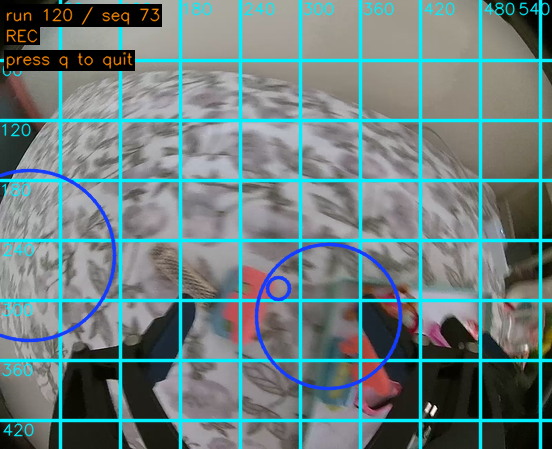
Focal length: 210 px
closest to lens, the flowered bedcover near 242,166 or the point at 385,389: The point at 385,389
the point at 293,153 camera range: 0.26 metres
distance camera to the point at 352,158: 0.26 metres
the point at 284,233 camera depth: 0.22 metres
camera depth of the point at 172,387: 0.16 metres
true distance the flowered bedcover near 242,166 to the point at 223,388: 0.25 metres
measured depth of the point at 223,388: 0.17 metres
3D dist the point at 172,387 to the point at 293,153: 0.31 metres
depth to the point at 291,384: 0.17 metres
